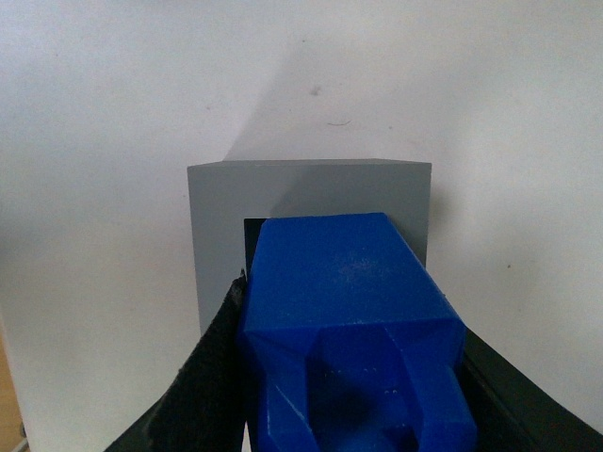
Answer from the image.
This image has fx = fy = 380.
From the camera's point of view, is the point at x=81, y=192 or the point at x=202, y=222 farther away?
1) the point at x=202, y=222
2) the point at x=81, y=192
2
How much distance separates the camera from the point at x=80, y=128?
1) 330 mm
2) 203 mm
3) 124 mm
2
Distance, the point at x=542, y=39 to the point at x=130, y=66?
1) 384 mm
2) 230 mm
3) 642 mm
2
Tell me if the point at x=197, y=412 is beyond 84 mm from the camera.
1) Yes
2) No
2
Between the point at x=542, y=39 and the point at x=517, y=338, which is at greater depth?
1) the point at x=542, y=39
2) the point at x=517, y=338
2
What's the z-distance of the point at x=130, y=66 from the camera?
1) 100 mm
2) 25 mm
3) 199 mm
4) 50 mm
3
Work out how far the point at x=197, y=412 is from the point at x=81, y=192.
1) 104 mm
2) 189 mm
2
